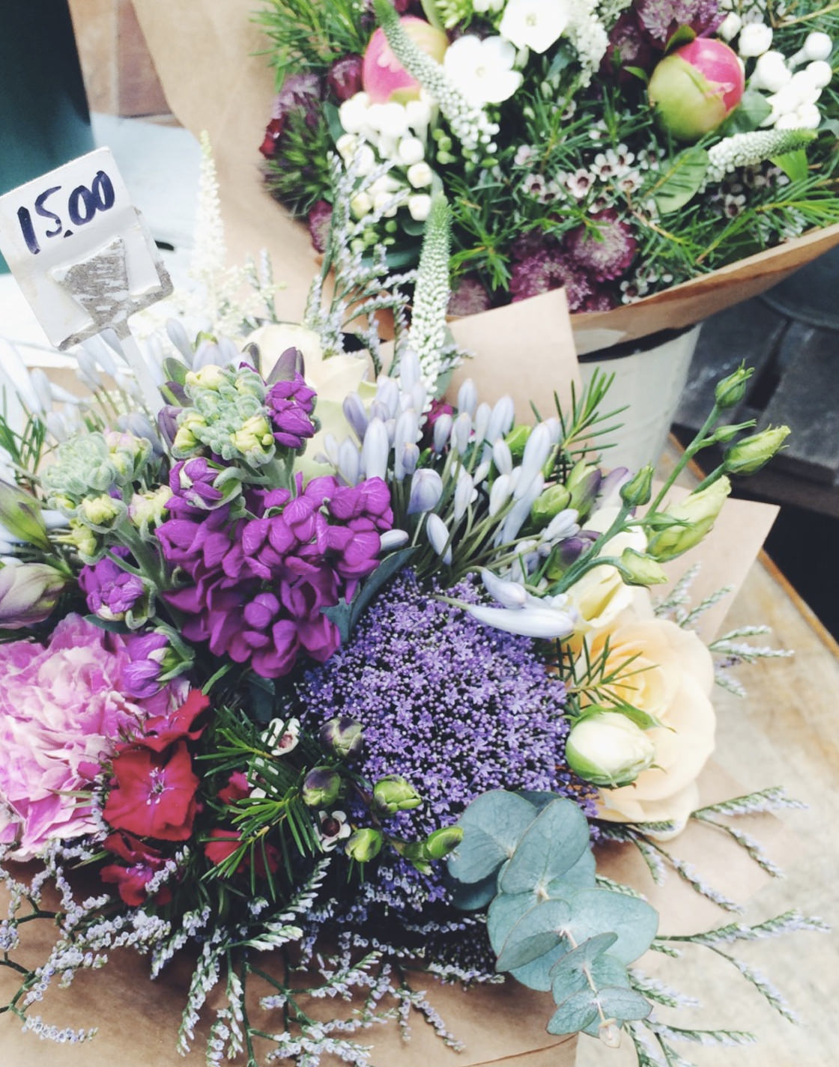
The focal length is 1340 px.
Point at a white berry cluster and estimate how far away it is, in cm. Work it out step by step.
Pixel: (389, 148)
Edge pixels: (365, 93), (416, 221)
Size in pixels = √((416 − 365)² + (221 − 93)²) = 138 px
True size ≈ 5.7 cm
Distance = focal length × true size ÷ size in pixels = 1340 × 5.7 ÷ 138 = 55.3 cm
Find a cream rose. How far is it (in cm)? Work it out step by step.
Pixel: (671, 703)
Edge pixels: (657, 620), (665, 821)
Size in pixels = √((665 − 657)² + (821 − 620)²) = 201 px
True size ≈ 6.7 cm
Distance = focal length × true size ÷ size in pixels = 1340 × 6.7 ÷ 201 = 44.7 cm
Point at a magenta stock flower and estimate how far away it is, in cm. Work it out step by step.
Pixel: (276, 570)
Edge pixels: (185, 623), (389, 502)
Size in pixels = √((389 − 185)² + (623 − 502)²) = 237 px
True size ≈ 6.8 cm
Distance = focal length × true size ÷ size in pixels = 1340 × 6.8 ÷ 237 = 38.4 cm
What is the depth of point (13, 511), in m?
0.405
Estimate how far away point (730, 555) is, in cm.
50.4
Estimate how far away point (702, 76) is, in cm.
52.1
